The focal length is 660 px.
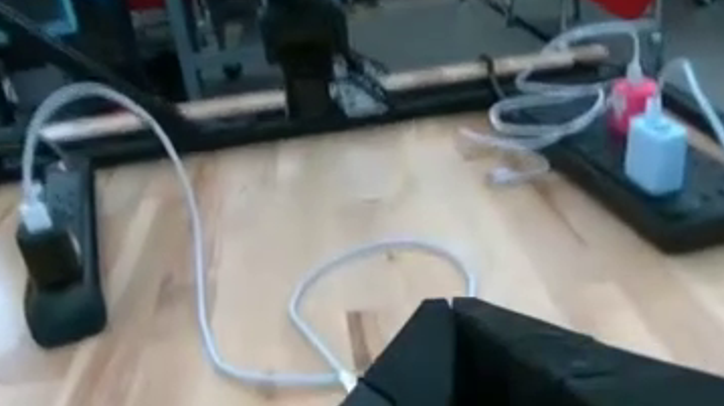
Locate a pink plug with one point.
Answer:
[627,102]

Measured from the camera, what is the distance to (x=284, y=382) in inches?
14.97

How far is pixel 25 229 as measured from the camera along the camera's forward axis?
435 mm

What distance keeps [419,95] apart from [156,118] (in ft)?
0.95

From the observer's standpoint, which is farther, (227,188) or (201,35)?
(201,35)

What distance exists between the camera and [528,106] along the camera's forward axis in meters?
0.63

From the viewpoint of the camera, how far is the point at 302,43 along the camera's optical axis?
2.216 ft

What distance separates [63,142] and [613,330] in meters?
0.63

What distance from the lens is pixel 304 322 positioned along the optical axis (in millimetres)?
432

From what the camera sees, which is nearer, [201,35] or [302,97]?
[302,97]

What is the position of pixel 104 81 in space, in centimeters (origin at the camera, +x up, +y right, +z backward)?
(12.3, -26.1, -67.2)

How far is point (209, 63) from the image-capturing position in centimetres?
286.4

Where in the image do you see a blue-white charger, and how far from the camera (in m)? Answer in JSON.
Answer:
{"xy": [654, 150], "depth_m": 0.456}

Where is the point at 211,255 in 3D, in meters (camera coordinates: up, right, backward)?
(-0.042, -0.119, -0.524)

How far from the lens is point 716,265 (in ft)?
1.41

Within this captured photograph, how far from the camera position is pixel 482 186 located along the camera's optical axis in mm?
571

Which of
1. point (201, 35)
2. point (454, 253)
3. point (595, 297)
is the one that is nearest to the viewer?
point (595, 297)

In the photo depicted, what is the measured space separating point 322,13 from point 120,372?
1.351ft

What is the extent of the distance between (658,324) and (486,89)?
407 millimetres
